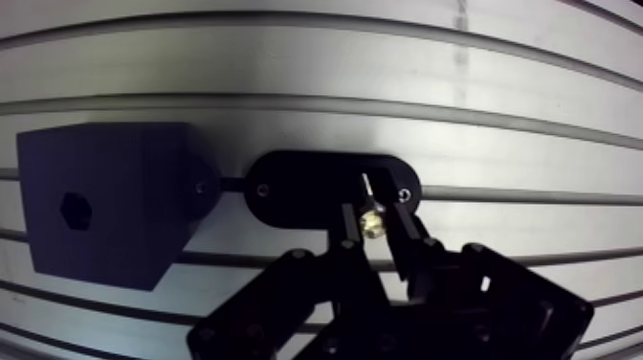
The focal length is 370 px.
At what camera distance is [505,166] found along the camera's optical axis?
0.220 m

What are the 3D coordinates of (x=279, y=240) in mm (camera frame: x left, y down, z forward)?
(17, 36, 227)

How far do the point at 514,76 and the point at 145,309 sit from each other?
30.4 centimetres

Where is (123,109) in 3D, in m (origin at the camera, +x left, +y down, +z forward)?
(0.116, -0.047, 0.209)

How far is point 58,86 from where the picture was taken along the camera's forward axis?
20.1 centimetres

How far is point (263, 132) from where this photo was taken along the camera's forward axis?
213 mm

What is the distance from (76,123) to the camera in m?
0.208

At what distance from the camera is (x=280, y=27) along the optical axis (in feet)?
0.656

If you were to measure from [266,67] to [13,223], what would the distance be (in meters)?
0.230

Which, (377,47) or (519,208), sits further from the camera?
(519,208)

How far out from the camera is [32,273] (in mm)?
229

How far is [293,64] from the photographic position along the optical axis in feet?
0.671

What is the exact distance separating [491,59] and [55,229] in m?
0.268

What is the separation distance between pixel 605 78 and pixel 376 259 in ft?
0.771

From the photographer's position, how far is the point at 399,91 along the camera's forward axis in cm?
20.9

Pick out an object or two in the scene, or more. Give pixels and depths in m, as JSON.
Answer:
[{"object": "dark block", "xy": [115, 214], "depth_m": 0.149}, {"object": "black oval holder", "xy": [316, 189], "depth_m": 0.209}]

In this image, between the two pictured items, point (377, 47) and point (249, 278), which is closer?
point (377, 47)
